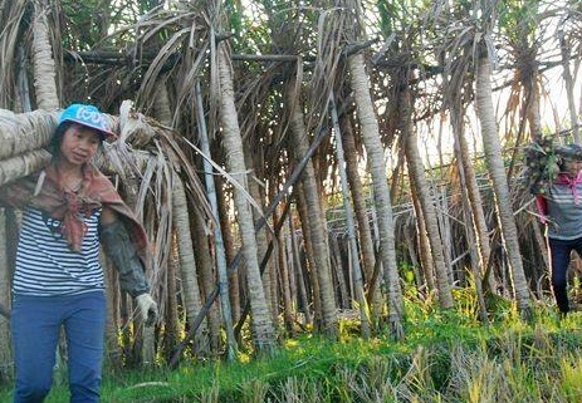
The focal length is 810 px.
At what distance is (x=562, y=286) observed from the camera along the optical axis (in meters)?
5.88

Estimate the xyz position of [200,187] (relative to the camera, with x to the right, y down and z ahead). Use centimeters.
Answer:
(-54, -8, 485)

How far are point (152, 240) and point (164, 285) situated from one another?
1.03 ft

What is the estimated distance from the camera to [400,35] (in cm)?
666

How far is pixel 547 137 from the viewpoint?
19.9ft

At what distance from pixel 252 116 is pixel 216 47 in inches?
33.7

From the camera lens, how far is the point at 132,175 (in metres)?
4.36

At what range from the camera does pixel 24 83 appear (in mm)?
5410

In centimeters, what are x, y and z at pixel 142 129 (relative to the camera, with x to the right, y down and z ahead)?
(-79, -38, 434)

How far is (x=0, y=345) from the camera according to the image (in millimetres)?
5413

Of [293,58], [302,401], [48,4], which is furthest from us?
[293,58]

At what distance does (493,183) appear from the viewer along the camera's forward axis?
6.63 meters

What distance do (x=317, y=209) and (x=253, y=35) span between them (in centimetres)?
153

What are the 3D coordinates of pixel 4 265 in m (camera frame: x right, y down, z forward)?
(-1.91, 0.43, 5.38)

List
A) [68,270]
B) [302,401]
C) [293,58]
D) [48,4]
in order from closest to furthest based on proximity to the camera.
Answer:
[68,270] < [302,401] < [48,4] < [293,58]

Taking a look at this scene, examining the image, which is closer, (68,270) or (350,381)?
(68,270)

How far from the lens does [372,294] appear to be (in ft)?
21.7

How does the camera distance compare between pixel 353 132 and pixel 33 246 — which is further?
pixel 353 132

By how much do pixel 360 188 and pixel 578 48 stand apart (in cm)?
221

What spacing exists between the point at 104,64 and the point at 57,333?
3.13m

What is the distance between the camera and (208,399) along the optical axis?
4301mm

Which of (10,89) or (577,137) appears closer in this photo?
(10,89)

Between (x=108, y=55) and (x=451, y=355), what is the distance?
314 centimetres
